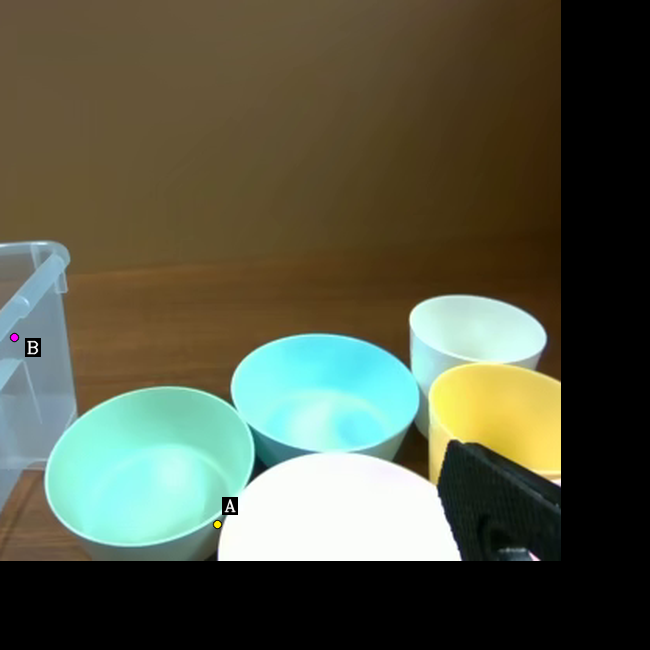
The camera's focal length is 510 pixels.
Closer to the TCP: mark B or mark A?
mark A
